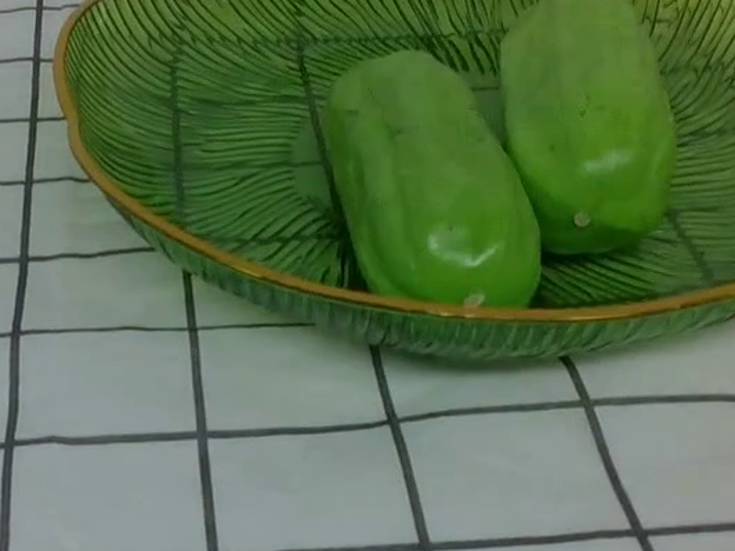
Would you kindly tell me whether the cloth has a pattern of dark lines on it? Yes, the cloth has dark lines running across it.
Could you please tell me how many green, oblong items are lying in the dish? There are two of them in the dish.
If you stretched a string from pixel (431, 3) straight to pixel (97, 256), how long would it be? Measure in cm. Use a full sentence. Measured in 3D, the distance from pixel (431, 3) to pixel (97, 256) is 17.4cm.
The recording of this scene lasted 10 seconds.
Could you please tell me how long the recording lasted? The recording lasted 10 seconds.
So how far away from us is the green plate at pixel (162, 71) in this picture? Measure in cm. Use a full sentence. The z-distance from the camera to the green plate at pixel (162, 71) is 42.5cm.
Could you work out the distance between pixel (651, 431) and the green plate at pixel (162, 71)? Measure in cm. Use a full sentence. In the real scene, pixel (651, 431) and the green plate at pixel (162, 71) are separated by 20.7cm, point to point.
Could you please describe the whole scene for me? A see-through, ribbed dish with a gold-coloured rim rests on a pale cloth with a grid pattern. Smooth, rounded green produce lies inside the dish, towards the upper right of the view.
